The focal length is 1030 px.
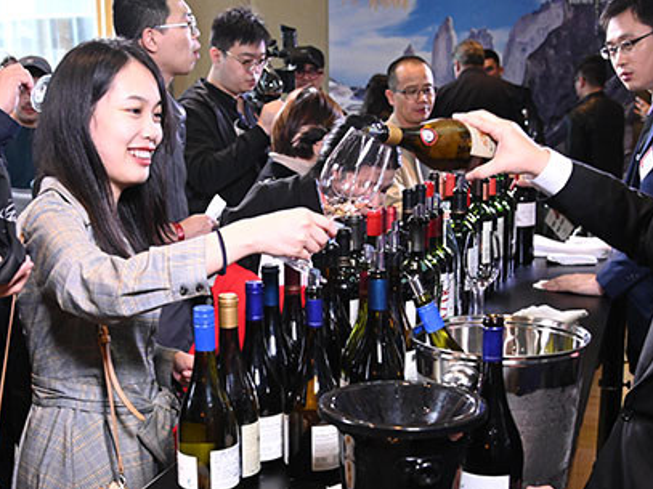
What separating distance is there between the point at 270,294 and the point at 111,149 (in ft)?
1.39

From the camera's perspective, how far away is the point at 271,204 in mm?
3195

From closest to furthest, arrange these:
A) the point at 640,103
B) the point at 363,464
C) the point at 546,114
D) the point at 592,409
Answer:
the point at 363,464, the point at 592,409, the point at 640,103, the point at 546,114

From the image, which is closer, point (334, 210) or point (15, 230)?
point (15, 230)

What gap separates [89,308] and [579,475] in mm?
1419

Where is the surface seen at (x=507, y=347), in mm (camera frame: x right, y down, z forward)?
(390, 225, 2270)

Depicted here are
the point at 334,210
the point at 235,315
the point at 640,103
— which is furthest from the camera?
the point at 640,103

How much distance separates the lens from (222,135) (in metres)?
3.94

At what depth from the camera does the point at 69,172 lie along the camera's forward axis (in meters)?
2.00

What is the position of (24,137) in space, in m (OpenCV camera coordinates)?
(-1.39, -0.49, 4.72)

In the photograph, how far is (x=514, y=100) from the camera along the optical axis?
597 cm

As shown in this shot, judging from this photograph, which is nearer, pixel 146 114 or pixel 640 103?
pixel 146 114

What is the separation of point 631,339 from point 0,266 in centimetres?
274

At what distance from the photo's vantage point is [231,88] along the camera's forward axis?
4.23 m

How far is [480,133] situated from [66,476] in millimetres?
1134

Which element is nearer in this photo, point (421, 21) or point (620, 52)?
point (620, 52)

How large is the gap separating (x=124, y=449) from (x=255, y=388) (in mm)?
324

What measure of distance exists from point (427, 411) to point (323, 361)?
1.52 feet

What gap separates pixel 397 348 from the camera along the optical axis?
1997 mm

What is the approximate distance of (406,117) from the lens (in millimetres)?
4619

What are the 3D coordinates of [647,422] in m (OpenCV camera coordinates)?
(0.48, 0.27, 1.60)

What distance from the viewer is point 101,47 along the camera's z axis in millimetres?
2035

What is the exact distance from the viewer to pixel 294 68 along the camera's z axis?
5.50 meters
